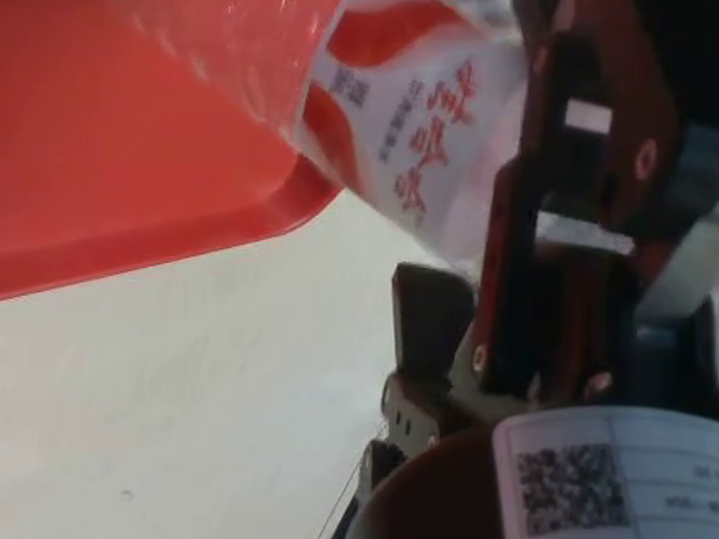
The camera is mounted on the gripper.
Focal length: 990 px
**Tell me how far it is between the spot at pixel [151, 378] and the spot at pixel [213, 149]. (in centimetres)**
approx. 13.2 centimetres

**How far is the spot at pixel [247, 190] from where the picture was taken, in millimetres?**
approx. 442 millimetres

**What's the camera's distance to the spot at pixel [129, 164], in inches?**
approx. 14.8 inches

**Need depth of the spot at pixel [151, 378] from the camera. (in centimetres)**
approx. 48.0 centimetres

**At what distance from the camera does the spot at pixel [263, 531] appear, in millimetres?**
approx. 707 millimetres

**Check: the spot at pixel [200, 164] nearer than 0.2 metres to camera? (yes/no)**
no

